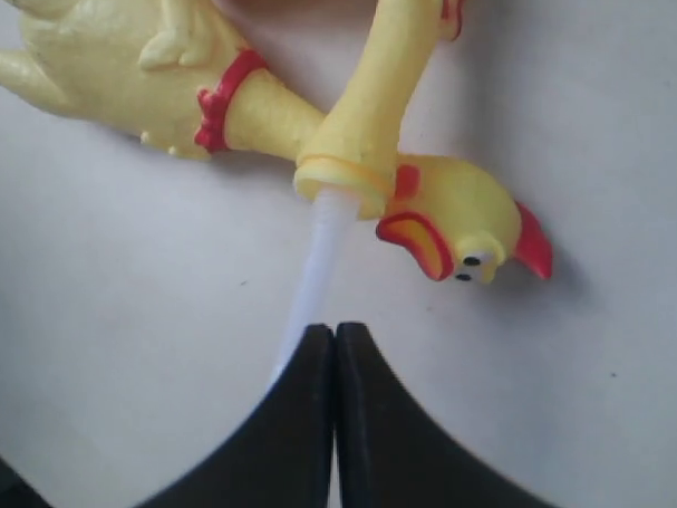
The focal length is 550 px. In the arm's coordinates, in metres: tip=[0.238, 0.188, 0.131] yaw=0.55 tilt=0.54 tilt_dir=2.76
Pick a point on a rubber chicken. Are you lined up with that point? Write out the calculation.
Rubber chicken: at (132, 53)
Going straight down, the gripper lands at: (436, 310)
Error right in the picture: about -0.128 m
Error up in the picture: about 0.113 m
Picture right, in the arm's axes = (cos(yaw), sin(yaw)) = (cos(0.55), sin(0.55)) = (0.853, 0.523)
Picture up, in the arm's axes = (-sin(yaw), cos(yaw)) = (-0.523, 0.853)
Move = error right * picture right + error up * picture up = -0.128 * (0.853, 0.523) + 0.113 * (-0.523, 0.853) = (-0.168, 0.029) m
Goal = tip + move = (0.238, 0.188) + (-0.168, 0.029) = (0.070, 0.217) m
Distance to move = sqrt((-0.168)^2 + 0.029^2) = 0.170 m
Lined up (within 0.02 m)? 0.170 >= 0.02, so no
